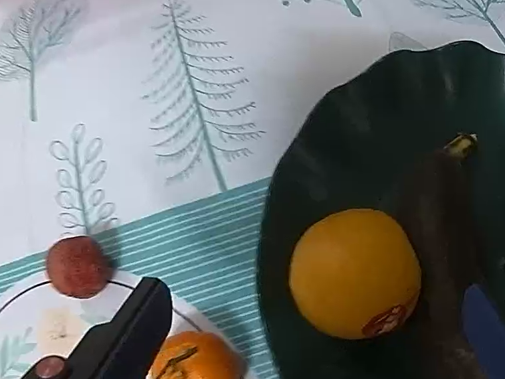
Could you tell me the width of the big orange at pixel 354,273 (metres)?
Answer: 0.050 metres or so.
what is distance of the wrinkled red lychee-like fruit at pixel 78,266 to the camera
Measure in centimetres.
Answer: I'd say 16.5 centimetres.
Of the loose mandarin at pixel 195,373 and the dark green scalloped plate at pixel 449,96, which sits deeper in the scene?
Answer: I think the dark green scalloped plate.
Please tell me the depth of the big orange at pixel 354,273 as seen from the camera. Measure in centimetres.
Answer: The depth is 14.5 centimetres.
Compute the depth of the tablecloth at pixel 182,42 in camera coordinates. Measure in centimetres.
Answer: Roughly 23.9 centimetres.
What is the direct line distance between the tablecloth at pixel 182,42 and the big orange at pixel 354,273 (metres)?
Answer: It comes to 0.179 metres.
